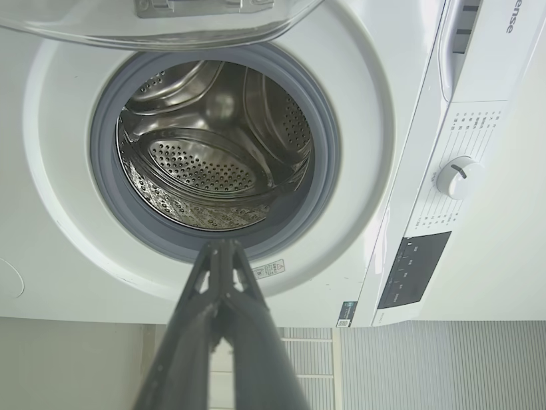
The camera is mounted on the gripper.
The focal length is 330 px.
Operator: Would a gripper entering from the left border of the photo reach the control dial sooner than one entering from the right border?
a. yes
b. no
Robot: b
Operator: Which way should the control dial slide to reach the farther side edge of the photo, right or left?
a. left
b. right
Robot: a
